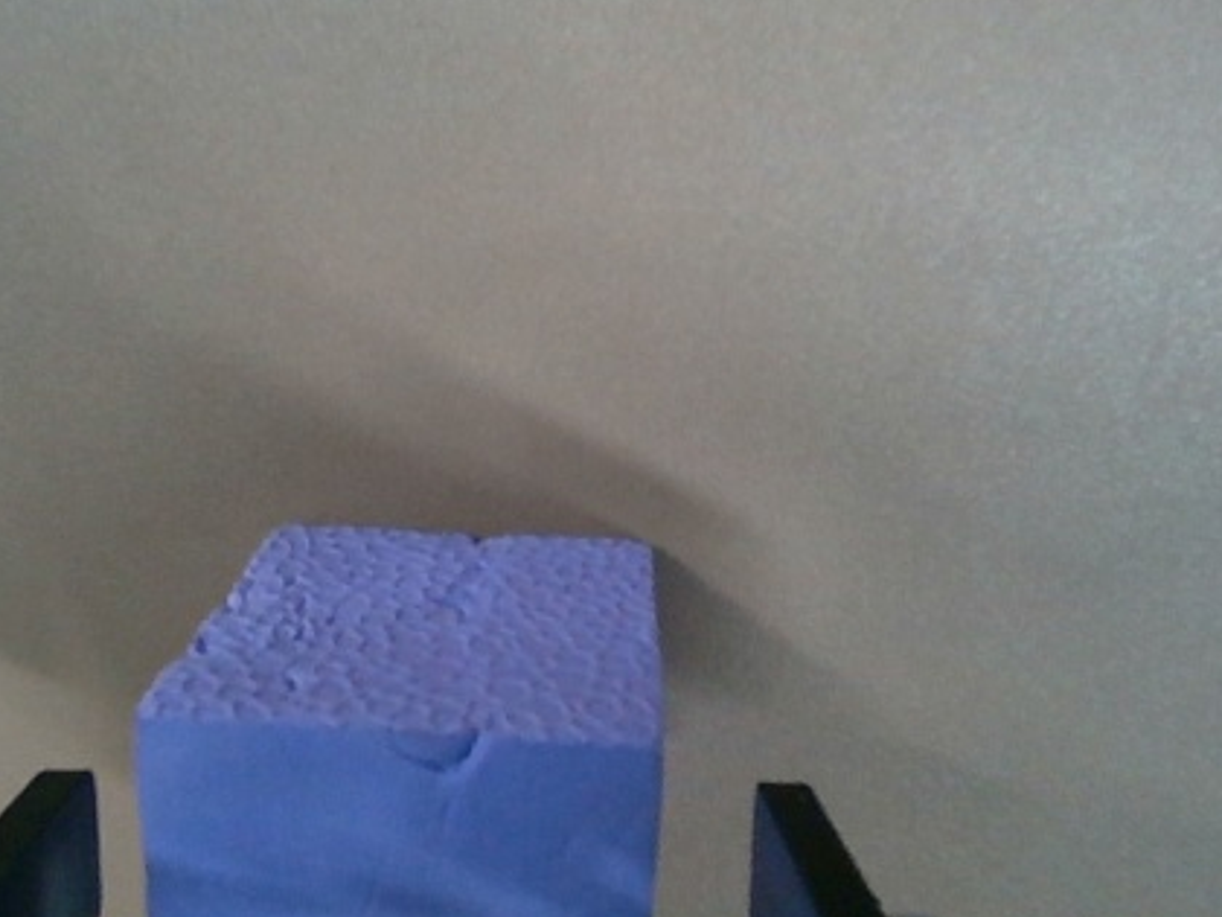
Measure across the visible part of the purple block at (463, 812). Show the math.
Physical size ~ 5.8 cm
Endpoints: (144, 812), (656, 812)
Size in pixels = 656 - 144 = 512 px
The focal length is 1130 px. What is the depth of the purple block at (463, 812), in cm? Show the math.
Depth = focal length * physical size / size in pixels = 1130 * 5.8 / 512 = 12.8 cm
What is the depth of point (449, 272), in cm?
16.6
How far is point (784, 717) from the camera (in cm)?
17.9
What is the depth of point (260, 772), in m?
0.12
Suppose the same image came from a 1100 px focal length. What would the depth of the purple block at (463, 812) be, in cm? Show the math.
Depth = focal length * physical size / size in pixels = 1100 * 5.8 / 512 = 12.5 cm
